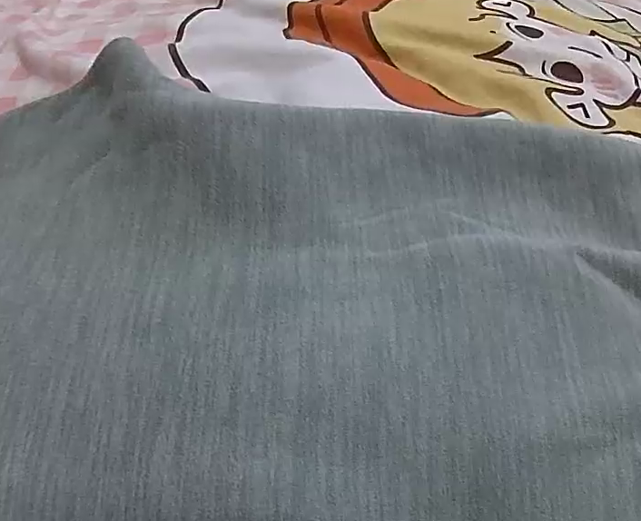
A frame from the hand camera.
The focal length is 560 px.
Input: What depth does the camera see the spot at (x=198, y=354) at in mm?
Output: Approx. 132 mm.
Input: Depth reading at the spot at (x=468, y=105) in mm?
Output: Approx. 223 mm.
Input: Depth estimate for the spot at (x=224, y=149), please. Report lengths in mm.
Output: Approx. 171 mm.
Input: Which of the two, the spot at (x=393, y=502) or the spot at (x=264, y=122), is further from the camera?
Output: The spot at (x=264, y=122).
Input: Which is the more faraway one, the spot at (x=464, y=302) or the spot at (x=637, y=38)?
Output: The spot at (x=637, y=38).
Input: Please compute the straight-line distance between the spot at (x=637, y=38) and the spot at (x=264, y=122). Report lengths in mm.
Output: Approx. 272 mm.
